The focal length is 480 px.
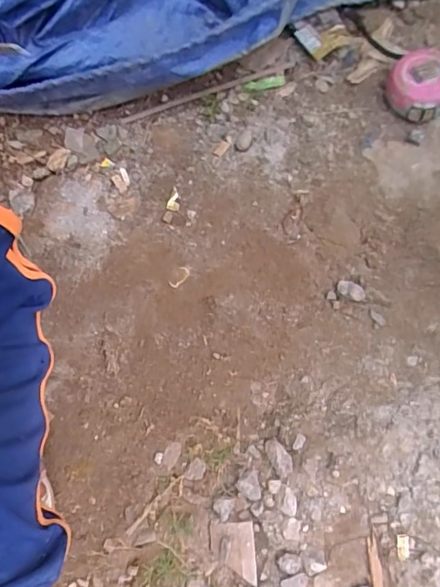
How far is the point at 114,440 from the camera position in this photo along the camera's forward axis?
49.3 cm

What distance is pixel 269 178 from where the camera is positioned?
58.9 centimetres

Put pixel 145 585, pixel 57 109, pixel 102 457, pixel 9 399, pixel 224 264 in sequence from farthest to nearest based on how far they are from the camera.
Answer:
pixel 57 109 → pixel 224 264 → pixel 102 457 → pixel 145 585 → pixel 9 399

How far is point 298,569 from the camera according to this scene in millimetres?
431

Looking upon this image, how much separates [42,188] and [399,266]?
0.42 metres

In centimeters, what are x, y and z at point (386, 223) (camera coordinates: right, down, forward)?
(19.6, -8.1, 57.4)

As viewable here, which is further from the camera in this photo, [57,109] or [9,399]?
[57,109]

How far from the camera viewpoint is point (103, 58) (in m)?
0.58

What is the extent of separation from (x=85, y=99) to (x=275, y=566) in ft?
1.81

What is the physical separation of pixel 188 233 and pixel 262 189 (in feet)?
0.34

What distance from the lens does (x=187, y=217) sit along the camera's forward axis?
56.3 centimetres

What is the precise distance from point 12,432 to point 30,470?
2.5 centimetres

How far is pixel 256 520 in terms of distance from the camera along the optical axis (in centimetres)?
45.0

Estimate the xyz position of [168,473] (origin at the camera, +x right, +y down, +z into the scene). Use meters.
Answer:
(-0.053, 0.183, 0.478)

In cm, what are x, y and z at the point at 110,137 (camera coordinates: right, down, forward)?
(-13.2, -18.8, 61.2)

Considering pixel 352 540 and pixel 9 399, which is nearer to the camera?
pixel 9 399

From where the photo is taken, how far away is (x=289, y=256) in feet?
1.80

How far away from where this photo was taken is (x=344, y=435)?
48.0cm

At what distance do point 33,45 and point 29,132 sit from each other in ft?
0.32

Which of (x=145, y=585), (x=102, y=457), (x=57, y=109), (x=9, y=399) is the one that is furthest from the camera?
(x=57, y=109)

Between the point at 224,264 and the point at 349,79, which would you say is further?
the point at 349,79

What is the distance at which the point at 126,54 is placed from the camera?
23.10 inches

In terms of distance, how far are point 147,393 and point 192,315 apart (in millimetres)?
98
